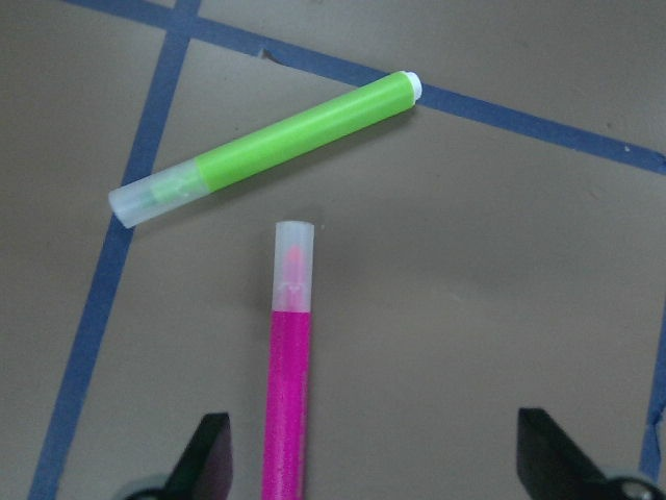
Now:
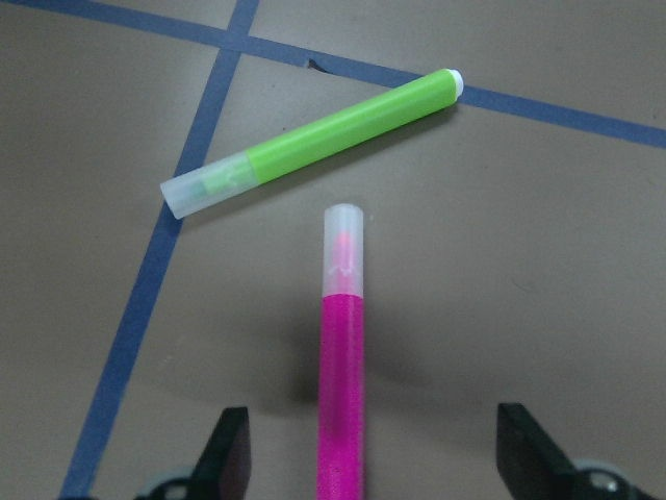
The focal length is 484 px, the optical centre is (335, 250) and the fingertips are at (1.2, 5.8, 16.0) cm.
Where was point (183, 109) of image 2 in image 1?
[130, 103]
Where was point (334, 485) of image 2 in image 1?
[279, 487]
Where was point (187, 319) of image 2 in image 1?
[143, 326]
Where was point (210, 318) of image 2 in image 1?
[164, 325]
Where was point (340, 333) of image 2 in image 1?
[287, 349]
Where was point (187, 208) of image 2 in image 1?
[137, 218]
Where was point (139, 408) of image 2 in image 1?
[101, 409]
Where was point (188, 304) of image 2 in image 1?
[143, 312]
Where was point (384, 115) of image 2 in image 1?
[339, 123]
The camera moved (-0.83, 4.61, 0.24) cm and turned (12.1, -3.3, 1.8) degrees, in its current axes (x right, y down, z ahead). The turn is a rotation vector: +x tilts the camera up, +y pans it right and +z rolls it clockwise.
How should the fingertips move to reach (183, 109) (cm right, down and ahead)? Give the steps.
Same point in image 1: (130, 103)
Lens distortion: small
Corrected for the turn = (130, 103) rotated by (-12.1, 3.3, -1.8) degrees = (167, 217)
Disparity in y = 217 - 109 = 108 px
Pixels from centre = 217 - 250 = -33 px
Depth = (focal length · move down - pixels from centre · move ahead) / disparity = (484 · 4.61 - (-33) · 0.24) / 108 = (2231.24 - (-7.92)) / 108 = 2239.16 / 108 = 20.7 cm
Right of the camera = (x - centre x) · depth / focal length = (183 - 335) · 20.7 / 484 = -6.5 cm
Down from the camera = (y - centre y) · depth / focal length = (109 - 250) · 20.7 / 484 = -6.0 cm
Offset = (right, down, depth) - fingertips = (-6.5, -6.0, 20.7) - (1.2, 5.8, 16.0) = (-7.7, -11.8, 4.7) cm
Would closing now pinch that exact spot? no
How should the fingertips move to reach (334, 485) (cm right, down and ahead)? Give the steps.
Same point in image 1: (279, 487)
Lens distortion: small
Corrected for the turn = (279, 487) rotated by (-12.1, 3.3, -1.8) degrees = (311, 631)
Disparity in y = 631 - 485 = 146 px
Pixels from centre = 631 - 250 = 381 px
Depth = (focal length · move down - pixels from centre · move ahead) / disparity = (484 · 4.61 - 381 · 0.24) / 146 = (2231.24 - 91.44) / 146 = 2139.8 / 146 = 14.7 cm
Right of the camera = (x - centre x) · depth / focal length = (334 - 335) · 14.7 / 484 = 0.0 cm
Down from the camera = (y - centre y) · depth / focal length = (485 - 250) · 14.7 / 484 = 7.1 cm
Offset = (right, down, depth) - fingertips = (0.0, 7.1, 14.7) - (1.2, 5.8, 16.0) = (-1.2, 1.3, -1.3) cm
Would closing now pinch that exact spot? maybe
